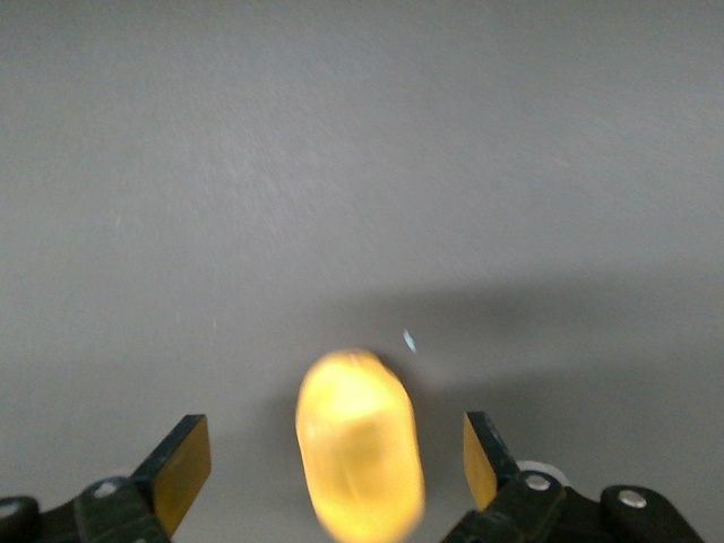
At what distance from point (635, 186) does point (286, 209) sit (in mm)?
181

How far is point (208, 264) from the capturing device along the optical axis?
0.235 meters

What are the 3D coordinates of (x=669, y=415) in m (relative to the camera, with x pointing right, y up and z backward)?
(0.162, -0.074, -0.232)

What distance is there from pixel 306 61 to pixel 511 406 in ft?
0.694

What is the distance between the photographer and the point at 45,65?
23.0 centimetres

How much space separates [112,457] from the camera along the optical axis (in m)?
0.245

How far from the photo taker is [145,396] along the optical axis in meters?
0.242

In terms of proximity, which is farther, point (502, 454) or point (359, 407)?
point (359, 407)

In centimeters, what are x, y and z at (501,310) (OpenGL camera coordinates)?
(7.2, -1.8, -23.1)

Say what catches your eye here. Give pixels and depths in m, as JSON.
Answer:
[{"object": "potato", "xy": [359, 448], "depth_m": 0.196}]

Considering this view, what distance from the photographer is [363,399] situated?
200 mm

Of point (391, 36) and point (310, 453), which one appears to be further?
point (391, 36)

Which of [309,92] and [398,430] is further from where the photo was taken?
[309,92]

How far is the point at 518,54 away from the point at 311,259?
5.87 inches

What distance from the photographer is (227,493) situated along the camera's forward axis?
9.61 inches

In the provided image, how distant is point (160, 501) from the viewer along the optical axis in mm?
116

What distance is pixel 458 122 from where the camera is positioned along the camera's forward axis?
0.737 ft
